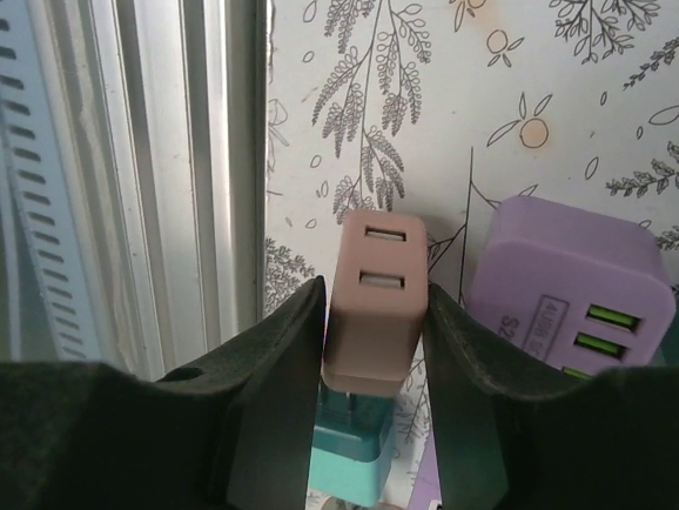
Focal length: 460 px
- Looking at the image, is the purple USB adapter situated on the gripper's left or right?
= right
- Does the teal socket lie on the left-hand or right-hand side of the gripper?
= left
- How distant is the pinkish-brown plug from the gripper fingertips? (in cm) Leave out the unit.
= 2.7
